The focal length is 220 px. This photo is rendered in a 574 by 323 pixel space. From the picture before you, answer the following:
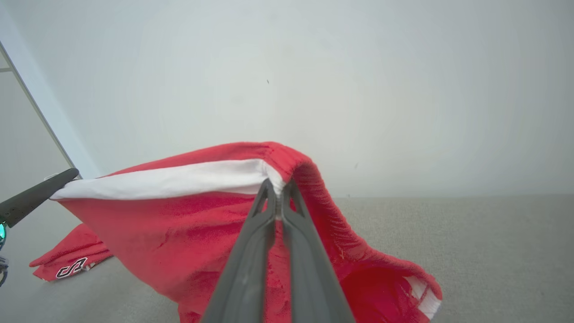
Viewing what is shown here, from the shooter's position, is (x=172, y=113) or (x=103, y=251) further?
(x=172, y=113)

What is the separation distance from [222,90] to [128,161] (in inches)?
22.94

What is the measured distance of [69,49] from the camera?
0.72 m

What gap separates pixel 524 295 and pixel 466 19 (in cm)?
41.1

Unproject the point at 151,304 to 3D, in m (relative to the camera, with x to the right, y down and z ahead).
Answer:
(-0.184, 0.198, 0.293)

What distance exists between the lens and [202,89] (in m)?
0.61

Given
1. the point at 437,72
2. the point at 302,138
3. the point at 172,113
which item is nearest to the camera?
the point at 437,72

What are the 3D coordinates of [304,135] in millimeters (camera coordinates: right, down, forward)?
(47, -62, 560)

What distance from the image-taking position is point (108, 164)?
0.95m

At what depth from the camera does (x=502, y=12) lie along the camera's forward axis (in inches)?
13.24

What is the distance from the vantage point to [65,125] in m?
0.92

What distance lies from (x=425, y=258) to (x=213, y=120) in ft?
1.92

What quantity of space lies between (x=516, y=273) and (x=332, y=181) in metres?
0.40

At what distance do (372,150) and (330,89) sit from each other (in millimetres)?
172

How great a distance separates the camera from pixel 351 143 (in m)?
0.53

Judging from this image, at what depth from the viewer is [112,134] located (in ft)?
2.77

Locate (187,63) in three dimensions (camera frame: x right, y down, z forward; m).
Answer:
(-0.267, -0.260, 0.591)

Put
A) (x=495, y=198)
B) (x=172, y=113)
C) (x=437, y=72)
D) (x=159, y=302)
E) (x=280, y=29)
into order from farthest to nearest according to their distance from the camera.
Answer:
(x=172, y=113)
(x=280, y=29)
(x=437, y=72)
(x=495, y=198)
(x=159, y=302)

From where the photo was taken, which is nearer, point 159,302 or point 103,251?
point 159,302

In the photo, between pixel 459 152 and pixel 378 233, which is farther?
pixel 459 152

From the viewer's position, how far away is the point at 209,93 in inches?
23.92

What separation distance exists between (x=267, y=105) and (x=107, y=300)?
0.48 meters

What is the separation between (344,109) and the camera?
49.7 cm
